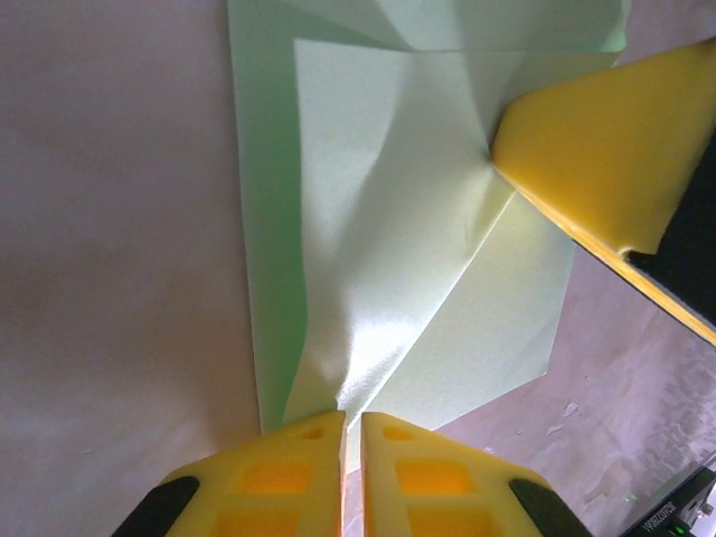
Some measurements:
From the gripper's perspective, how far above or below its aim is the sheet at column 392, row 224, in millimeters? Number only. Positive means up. +42
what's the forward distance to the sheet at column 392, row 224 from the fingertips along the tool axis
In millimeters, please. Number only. 13
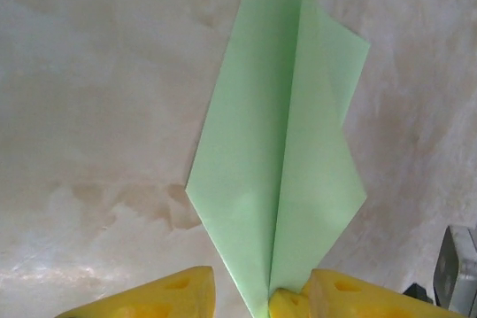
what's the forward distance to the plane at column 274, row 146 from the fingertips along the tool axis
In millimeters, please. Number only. 96
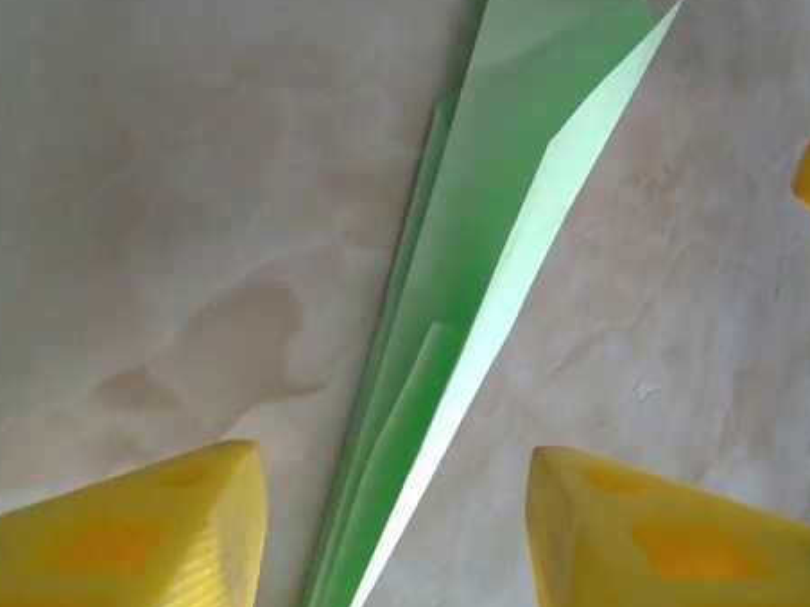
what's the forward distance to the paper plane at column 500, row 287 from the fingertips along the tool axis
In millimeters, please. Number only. 80
